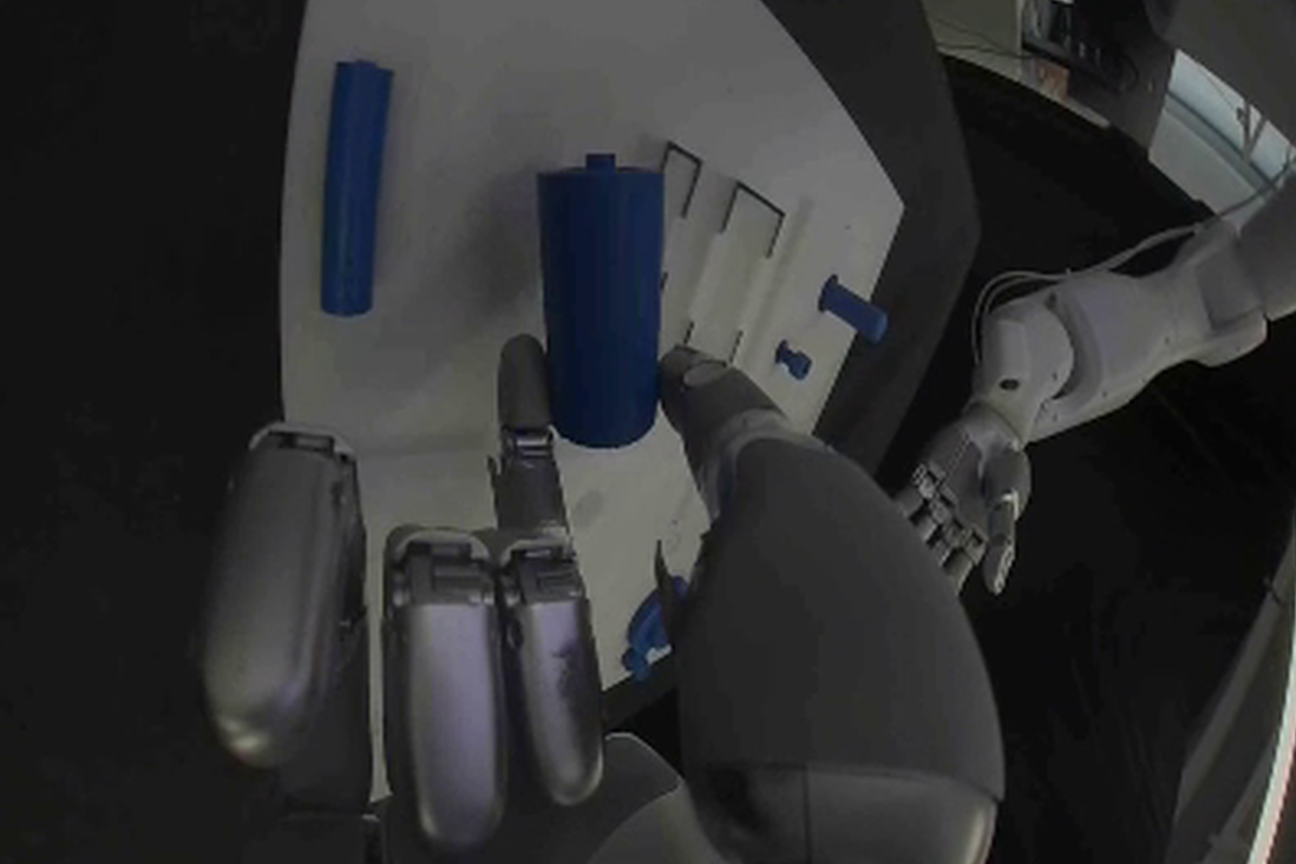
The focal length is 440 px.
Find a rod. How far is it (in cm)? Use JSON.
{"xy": [355, 191], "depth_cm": 8.6}
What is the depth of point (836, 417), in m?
0.383
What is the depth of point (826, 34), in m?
0.160
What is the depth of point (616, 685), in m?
0.380
